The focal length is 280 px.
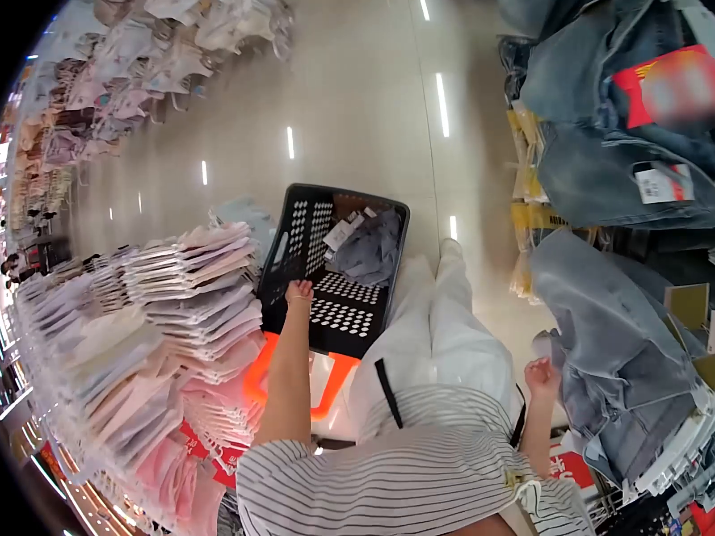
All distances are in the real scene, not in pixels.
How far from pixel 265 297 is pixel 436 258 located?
79.4 cm

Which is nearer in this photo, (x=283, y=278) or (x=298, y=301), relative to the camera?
(x=298, y=301)

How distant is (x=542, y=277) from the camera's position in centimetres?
61.1

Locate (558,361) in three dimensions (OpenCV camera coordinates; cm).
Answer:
(46.5, 22.3, 48.7)

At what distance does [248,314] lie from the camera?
2.031ft

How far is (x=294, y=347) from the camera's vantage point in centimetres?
46.4

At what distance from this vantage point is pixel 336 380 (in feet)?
2.091

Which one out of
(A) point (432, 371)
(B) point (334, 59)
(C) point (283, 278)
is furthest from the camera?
(B) point (334, 59)

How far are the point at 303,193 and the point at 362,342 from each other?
51.6 cm

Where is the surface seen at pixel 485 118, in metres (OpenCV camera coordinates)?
(0.540, -0.667, 0.976)

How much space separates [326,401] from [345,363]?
13.9cm

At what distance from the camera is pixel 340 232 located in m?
1.141

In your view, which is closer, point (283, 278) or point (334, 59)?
point (283, 278)

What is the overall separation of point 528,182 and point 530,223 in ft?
0.552

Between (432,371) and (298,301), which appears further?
(298,301)

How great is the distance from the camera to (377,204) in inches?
41.97

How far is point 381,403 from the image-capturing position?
1.530ft

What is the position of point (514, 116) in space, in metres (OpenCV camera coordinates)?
(0.638, -0.651, 0.884)

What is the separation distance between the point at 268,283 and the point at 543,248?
0.798m

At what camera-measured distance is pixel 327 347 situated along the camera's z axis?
737 mm

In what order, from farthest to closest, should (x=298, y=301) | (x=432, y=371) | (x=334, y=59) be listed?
(x=334, y=59) → (x=298, y=301) → (x=432, y=371)

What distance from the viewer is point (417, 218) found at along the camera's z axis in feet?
3.899

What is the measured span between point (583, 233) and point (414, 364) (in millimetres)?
974
